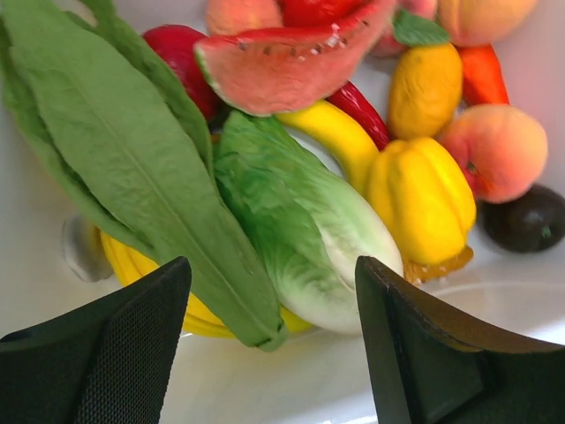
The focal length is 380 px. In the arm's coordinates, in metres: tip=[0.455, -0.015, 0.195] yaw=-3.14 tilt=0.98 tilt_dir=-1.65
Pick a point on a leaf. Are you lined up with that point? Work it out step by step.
Leaf: at (418, 31)
Spot straight below the gripper: (259, 261)
Gap right in the picture ≈ 0.122 m
Gap up in the picture ≈ 0.175 m
Picture right, in the arm's axes = (cos(yaw), sin(yaw)) = (cos(-3.14), sin(-3.14)) = (-1.000, -0.002)
Picture up, in the arm's axes = (-sin(yaw), cos(yaw)) = (0.002, -1.000)
Move = gap right * picture right + gap up * picture up = 0.122 * (-1.000, -0.002) + 0.175 * (0.002, -1.000) = (-0.122, -0.175) m
New position = tip + move = (0.455, -0.015) + (-0.122, -0.175) = (0.333, -0.190) m
Length of the move = sqrt((-0.122)^2 + (-0.175)^2) = 0.213 m
Lined up (within 0.02 m)? 0.213 >= 0.02, so no
